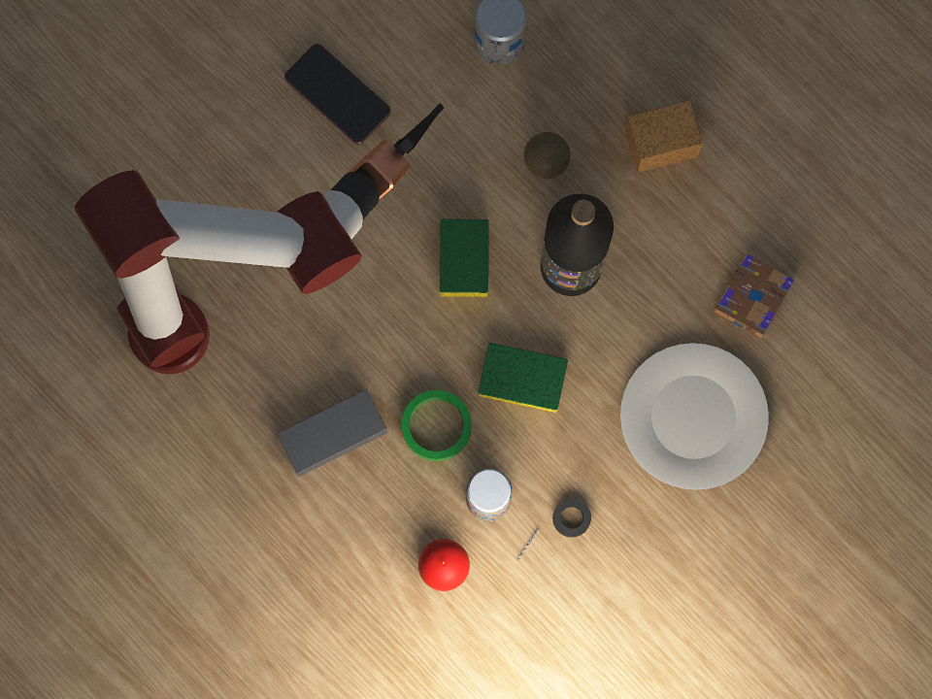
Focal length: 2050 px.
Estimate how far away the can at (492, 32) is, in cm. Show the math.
Actual size ≈ 7.2 cm
Opposite edges: (474, 32), (525, 32)
Size in pixels = 525 - 474 = 51 px
Distance = focal length * actual size / size in pixels = 2050 * 7.2 / 51 = 289.4 cm
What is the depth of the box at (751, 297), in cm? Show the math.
Actual size ≈ 9.5 cm
Opposite edges: (737, 324), (769, 267)
Size in pixels = sqrt((769 - 737)^2 + (324 - 267)^2) = 65 px
Distance = focal length * actual size / size in pixels = 2050 * 9.5 / 65 = 299.6 cm
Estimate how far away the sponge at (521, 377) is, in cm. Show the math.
Actual size ≈ 11.4 cm
Opposite edges: (483, 369), (562, 386)
Size in pixels = sqrt((562 - 483)^2 + (386 - 369)^2) = 81 px
Distance = focal length * actual size / size in pixels = 2050 * 11.4 / 81 = 288.5 cm
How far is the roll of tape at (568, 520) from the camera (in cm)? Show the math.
Actual size ≈ 5.2 cm
Opposite edges: (558, 531), (585, 504)
Size in pixels = sqrt((585 - 558)^2 + (531 - 504)^2) = 38 px
Distance = focal length * actual size / size in pixels = 2050 * 5.2 / 38 = 280.5 cm
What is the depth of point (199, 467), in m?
2.866
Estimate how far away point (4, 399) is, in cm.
288.4
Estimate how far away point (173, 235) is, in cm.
232.2
